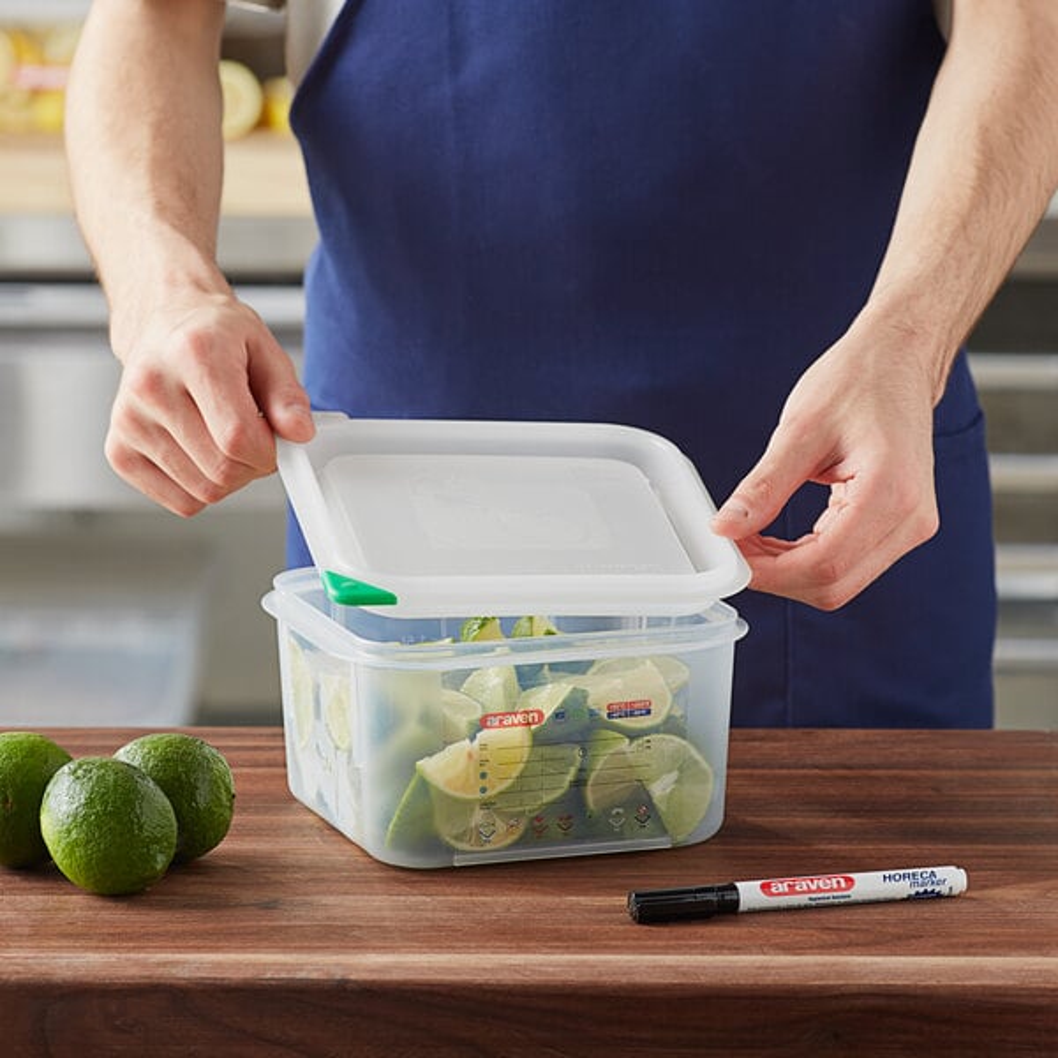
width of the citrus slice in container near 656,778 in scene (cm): 4.4
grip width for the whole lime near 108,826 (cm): 5.7
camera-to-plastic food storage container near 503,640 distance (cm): 109.1
